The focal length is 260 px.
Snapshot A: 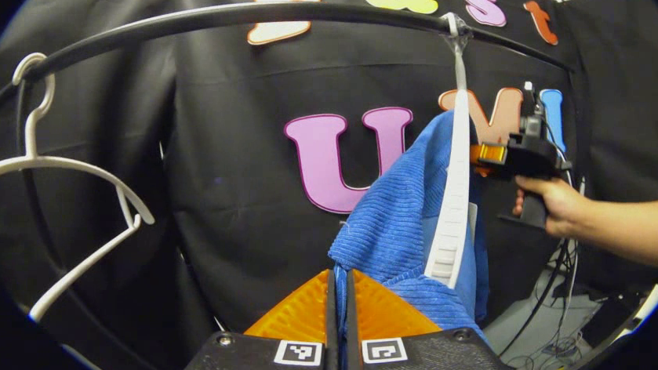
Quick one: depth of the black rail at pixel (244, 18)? 113 millimetres
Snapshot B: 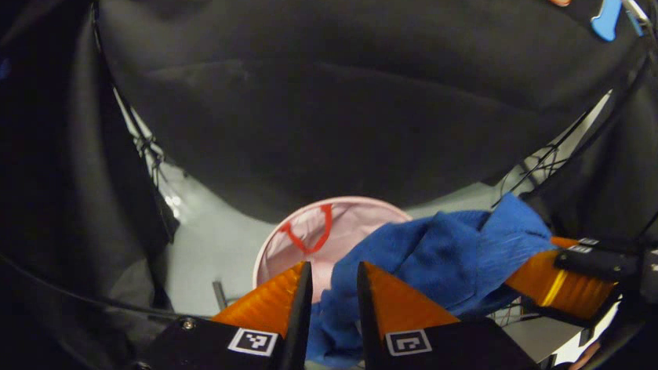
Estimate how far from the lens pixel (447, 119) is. 511 millimetres
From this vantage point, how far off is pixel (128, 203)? 545 millimetres
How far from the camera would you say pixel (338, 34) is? 380 millimetres
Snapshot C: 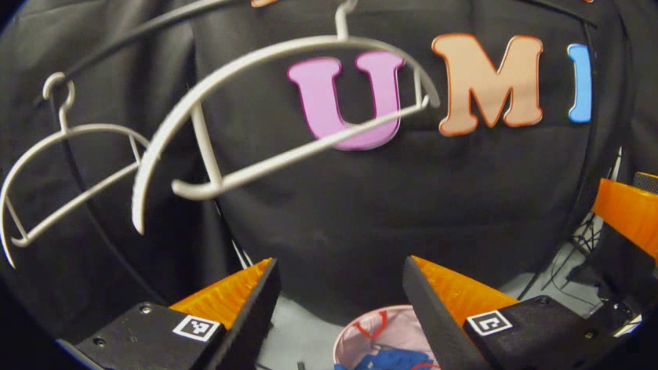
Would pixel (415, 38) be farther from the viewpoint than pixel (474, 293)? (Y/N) Y
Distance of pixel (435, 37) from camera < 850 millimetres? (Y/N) Y
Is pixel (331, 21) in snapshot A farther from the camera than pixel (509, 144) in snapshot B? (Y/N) N
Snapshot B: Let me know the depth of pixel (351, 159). 648 millimetres
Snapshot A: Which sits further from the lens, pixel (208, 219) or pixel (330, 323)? Pixel (208, 219)
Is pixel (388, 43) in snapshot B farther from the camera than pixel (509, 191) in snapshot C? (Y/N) N
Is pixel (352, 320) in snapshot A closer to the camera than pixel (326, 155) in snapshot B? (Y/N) Y
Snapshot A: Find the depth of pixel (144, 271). 420 millimetres
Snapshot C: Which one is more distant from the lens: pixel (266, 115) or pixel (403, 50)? Pixel (266, 115)
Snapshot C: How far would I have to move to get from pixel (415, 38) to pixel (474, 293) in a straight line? 534 millimetres
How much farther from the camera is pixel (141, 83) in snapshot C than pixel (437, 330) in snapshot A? 359 millimetres
